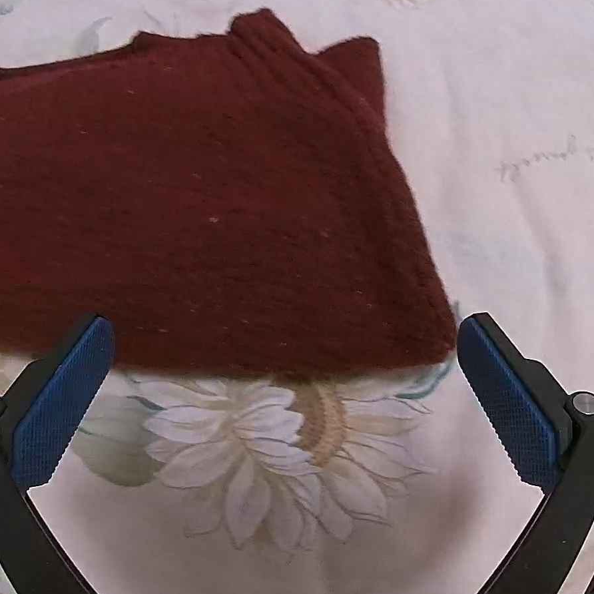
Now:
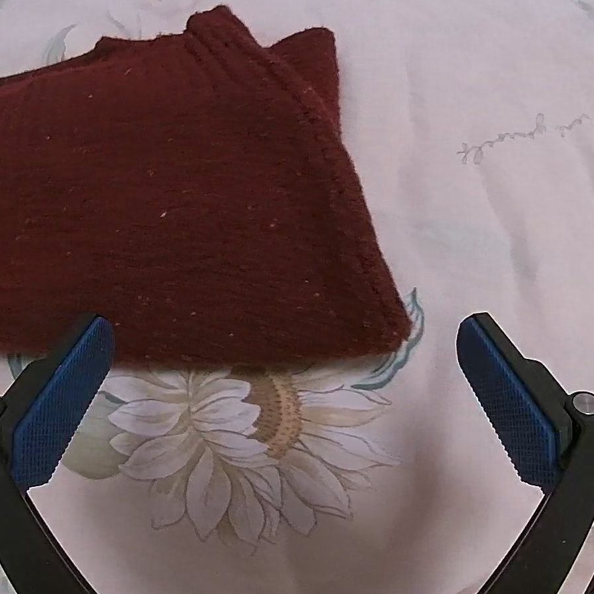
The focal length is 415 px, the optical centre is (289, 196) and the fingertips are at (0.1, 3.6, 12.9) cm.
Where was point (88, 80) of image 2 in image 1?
[125, 76]
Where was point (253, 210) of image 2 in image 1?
[303, 218]
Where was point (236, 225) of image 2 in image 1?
[284, 232]
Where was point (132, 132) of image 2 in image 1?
[176, 132]
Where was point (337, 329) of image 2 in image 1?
[389, 341]
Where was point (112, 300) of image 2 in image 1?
[152, 305]
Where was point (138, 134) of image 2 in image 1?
[183, 134]
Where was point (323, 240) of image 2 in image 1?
[375, 250]
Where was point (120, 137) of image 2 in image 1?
[164, 137]
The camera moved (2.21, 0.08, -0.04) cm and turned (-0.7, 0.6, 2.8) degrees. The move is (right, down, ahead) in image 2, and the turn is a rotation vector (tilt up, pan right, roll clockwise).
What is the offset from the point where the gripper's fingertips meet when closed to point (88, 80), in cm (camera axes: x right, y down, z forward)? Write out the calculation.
Match in image 1: (125, 76)
Lens distortion: too large to triangulate
Estimated depth ≈ 24.0 cm
Right of the camera ≈ -13.2 cm
Down from the camera ≈ -7.5 cm
Offset = (right, down, depth) - fingertips = (-13.2, -7.5, 24.0) - (0.1, 3.6, 12.9) = (-13.3, -11.1, 11.1) cm
Would closing now pinch that exact spot? no
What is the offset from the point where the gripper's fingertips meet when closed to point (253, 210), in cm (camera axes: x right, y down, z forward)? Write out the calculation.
Match in image 1: (303, 218)
Lens distortion: small
Without the rotation = (303, 218) rotated by (0.7, -0.6, -2.8) degrees = (300, 212)
Shift in x = 300 - 253 = 47 px
Pixels from centre = 300 - 289 = 11 px
Depth = (focal length * move right - pixels from centre * move ahead) / shift = (415 * 2.21 - 11 * (-0.04)) / 47 = (917.15 - (-0.44)) / 47 = 917.59 / 47 = 19.5 cm
Right of the camera = (x - centre x) * depth / focal length = (253 - 289) * 19.5 / 415 = -1.7 cm
Down from the camera = (y - centre y) * depth / focal length = (210 - 196) * 19.5 / 415 = 0.7 cm
Offset = (right, down, depth) - fingertips = (-1.7, 0.7, 19.5) - (0.1, 3.6, 12.9) = (-1.8, -2.9, 6.6) cm
Would closing now pinch that exact spot? no
